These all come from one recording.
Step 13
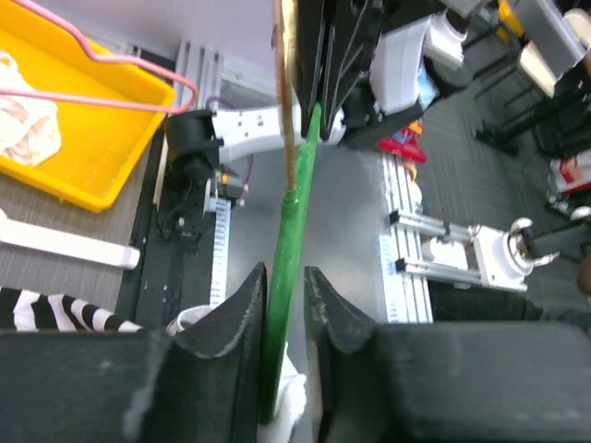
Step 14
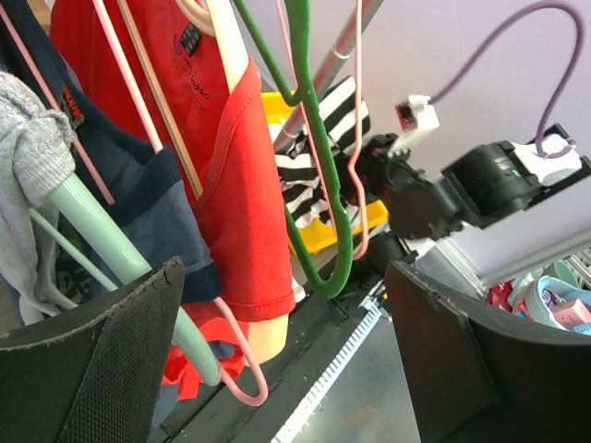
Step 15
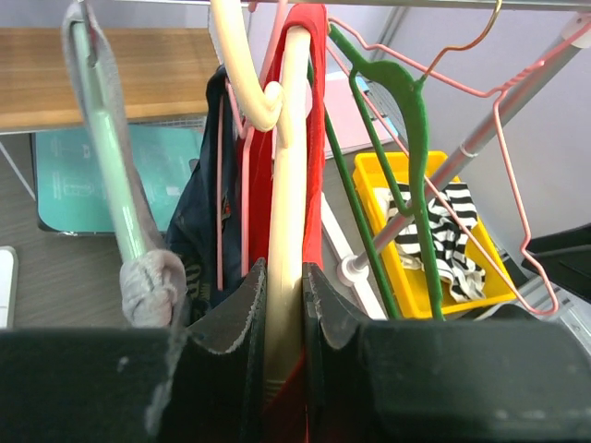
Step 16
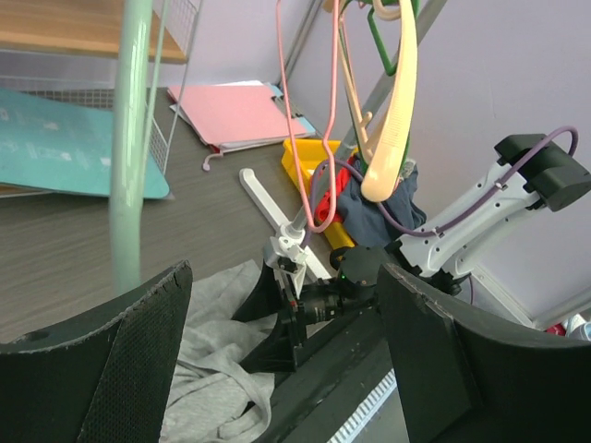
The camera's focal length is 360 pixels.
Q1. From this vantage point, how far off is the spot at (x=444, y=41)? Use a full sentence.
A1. In this image, the depth of the spot at (x=444, y=41) is roughly 84.9 cm.

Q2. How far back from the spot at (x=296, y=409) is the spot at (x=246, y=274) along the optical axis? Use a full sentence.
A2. Along the optical axis, the spot at (x=246, y=274) is offset behind the spot at (x=296, y=409) by 10.0 cm.

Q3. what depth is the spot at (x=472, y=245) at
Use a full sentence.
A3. Measured from the camera, the spot at (x=472, y=245) is 57.2 cm away.

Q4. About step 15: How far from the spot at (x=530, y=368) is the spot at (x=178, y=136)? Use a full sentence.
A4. The distance separating the spot at (x=178, y=136) and the spot at (x=530, y=368) is roughly 79.2 cm.

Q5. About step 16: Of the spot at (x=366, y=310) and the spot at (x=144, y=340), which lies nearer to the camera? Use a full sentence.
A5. Between the spot at (x=366, y=310) and the spot at (x=144, y=340), the one more in the foreground is the spot at (x=144, y=340).

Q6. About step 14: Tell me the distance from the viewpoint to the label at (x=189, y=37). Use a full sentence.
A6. In camera coordinates, the label at (x=189, y=37) has a depth of 20.6 cm.

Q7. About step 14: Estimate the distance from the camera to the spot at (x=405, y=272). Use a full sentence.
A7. Measured from the camera, the spot at (x=405, y=272) is 12.9 cm away.

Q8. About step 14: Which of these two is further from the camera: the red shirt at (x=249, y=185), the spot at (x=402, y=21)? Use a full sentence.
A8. Of the red shirt at (x=249, y=185) and the spot at (x=402, y=21), the one farther from the camera is the spot at (x=402, y=21).

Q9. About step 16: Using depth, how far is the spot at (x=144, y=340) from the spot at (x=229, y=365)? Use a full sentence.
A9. The distance of the spot at (x=144, y=340) from the spot at (x=229, y=365) is about 40.4 cm.

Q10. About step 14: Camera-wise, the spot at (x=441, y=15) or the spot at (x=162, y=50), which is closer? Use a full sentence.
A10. Measured from the camera, the closer of the spot at (x=441, y=15) and the spot at (x=162, y=50) is the spot at (x=162, y=50).

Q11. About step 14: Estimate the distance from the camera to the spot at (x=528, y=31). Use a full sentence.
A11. The range from the camera to the spot at (x=528, y=31) is 62.9 cm.

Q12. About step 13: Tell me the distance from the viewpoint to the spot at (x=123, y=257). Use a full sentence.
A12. The camera is separated from the spot at (x=123, y=257) by 50.2 cm.

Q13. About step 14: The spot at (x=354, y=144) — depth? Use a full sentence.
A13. Along the camera's viewing axis, the spot at (x=354, y=144) is 49.3 cm out.

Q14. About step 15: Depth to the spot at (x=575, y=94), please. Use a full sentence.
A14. Along the camera's viewing axis, the spot at (x=575, y=94) is 67.5 cm out.

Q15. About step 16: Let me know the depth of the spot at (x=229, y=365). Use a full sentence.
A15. From where the picture was taken, the spot at (x=229, y=365) is about 46.9 cm away.

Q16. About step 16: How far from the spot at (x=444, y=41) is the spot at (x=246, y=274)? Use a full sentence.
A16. The direct distance between the spot at (x=246, y=274) and the spot at (x=444, y=41) works out to 71.4 cm.

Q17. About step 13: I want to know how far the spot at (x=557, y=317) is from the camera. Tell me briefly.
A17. The depth at the spot at (x=557, y=317) is 100.2 cm.

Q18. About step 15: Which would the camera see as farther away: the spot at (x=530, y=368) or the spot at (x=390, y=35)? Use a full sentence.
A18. Of the spot at (x=530, y=368) and the spot at (x=390, y=35), the camera is farther from the spot at (x=390, y=35).

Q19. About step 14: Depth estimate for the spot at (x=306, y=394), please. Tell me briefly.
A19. The depth of the spot at (x=306, y=394) is 57.3 cm.

